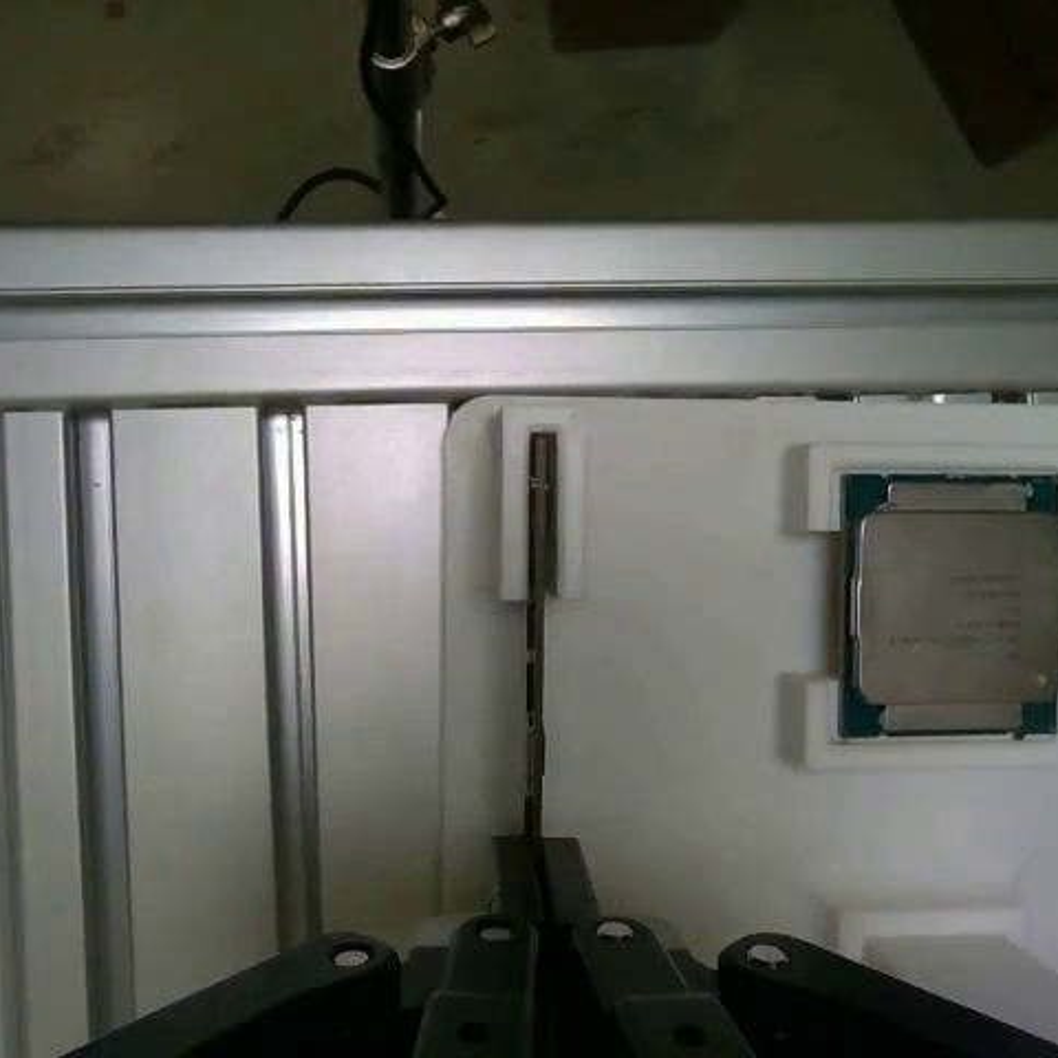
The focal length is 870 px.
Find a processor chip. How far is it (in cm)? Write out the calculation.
Location: (955, 589)
Edge pixels: (951, 733), (954, 478)
Size in the image = √((954 - 951)² + (733 - 478)²) = 255 px
Physical size ≈ 5.1 cm
Depth = focal length · physical size / size in the image = 870 · 5.1 / 255 = 17.4 cm
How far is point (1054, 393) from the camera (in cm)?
19.2
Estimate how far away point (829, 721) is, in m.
0.172
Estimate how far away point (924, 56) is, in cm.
108.2
